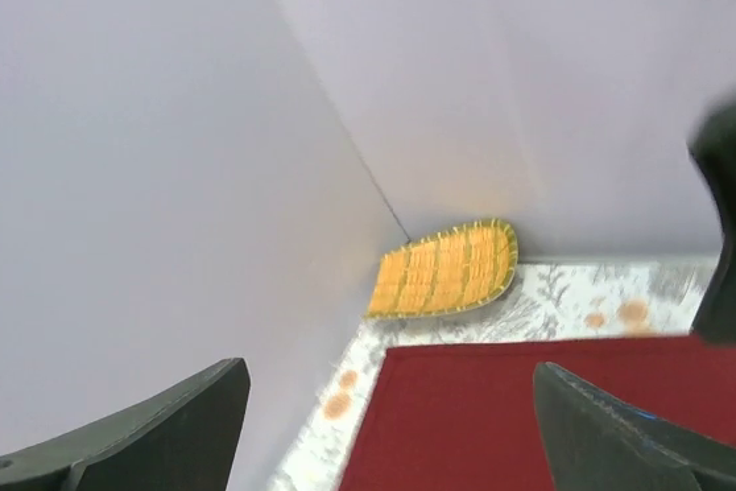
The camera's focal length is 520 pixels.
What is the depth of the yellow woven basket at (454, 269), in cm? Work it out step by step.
Actual span ≈ 20.5 cm
Edges: (375, 289), (517, 254)
Span in pixels = √((517 - 375)² + (289 - 254)²) = 146 px
Distance = focal length × actual span / span in pixels = 520 × 20.5 / 146 = 73.0 cm
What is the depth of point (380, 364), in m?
0.666
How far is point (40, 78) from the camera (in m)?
0.432
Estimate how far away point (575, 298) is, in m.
0.595
